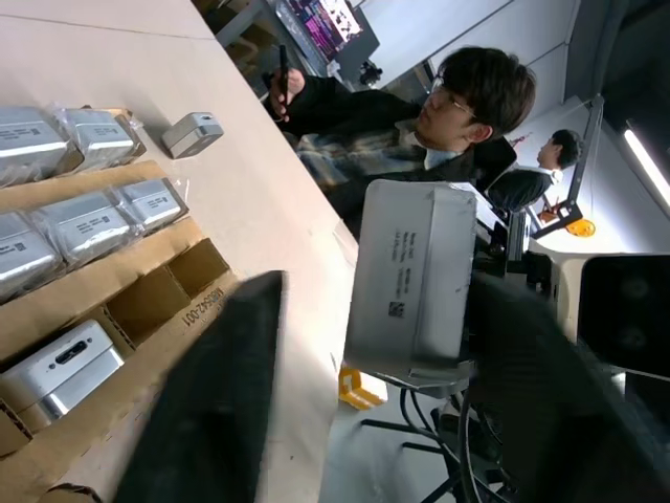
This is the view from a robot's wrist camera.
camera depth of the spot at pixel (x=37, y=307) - 0.16 m.
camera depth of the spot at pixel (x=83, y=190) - 0.21 m.
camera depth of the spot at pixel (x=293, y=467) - 0.29 m.
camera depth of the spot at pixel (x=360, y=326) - 0.09 m.
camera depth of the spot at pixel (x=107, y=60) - 0.34 m.
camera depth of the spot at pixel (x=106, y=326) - 0.17 m.
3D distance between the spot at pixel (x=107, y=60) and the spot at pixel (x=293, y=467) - 0.35 m.
